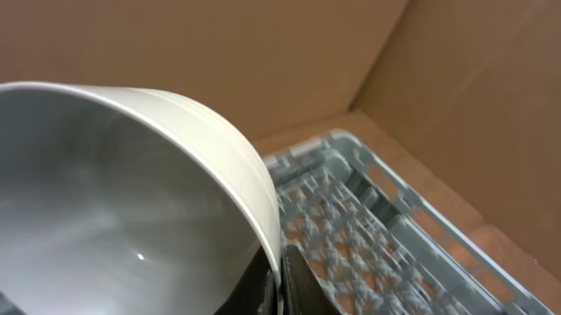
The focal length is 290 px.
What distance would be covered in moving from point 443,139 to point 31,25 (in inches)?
26.26

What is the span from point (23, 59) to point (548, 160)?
2.399ft

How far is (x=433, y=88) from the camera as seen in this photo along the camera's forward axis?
1.925ft

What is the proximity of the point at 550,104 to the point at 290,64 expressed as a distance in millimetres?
434

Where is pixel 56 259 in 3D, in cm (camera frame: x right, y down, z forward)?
(-9.4, 4.4, 12.0)

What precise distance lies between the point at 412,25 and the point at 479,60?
14.5cm

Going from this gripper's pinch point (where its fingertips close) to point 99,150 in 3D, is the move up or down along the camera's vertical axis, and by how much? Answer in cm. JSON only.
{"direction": "up", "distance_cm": 3.7}

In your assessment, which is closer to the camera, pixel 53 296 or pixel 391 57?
pixel 53 296

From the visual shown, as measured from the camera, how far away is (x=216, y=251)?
5.50 inches

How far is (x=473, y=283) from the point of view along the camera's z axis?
14.99 inches

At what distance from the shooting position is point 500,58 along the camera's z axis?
495 millimetres

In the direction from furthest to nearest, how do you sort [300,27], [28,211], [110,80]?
1. [300,27]
2. [110,80]
3. [28,211]

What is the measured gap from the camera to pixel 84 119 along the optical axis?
10.1cm

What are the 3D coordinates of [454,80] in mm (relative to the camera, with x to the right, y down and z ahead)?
(347, -150, 555)

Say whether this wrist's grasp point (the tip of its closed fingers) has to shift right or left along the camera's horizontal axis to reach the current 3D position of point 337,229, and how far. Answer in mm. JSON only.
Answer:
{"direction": "right", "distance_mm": 91}

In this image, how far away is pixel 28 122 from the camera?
0.087 m

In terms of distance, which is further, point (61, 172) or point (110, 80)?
point (110, 80)

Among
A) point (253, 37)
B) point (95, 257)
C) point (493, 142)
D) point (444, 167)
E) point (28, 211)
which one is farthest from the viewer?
point (444, 167)

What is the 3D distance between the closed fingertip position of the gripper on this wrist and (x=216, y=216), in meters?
0.048

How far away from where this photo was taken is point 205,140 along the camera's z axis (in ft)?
0.244

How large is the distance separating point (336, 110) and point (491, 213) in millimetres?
386

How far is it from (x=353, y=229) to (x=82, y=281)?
1.244ft

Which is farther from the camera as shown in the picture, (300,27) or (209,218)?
(300,27)

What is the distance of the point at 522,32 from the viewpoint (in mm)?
465

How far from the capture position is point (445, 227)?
388mm

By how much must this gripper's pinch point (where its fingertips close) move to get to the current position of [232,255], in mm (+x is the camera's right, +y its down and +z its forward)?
(-22, 13, 43)

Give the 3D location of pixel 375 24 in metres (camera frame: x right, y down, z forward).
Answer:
(0.182, -0.247, 0.528)
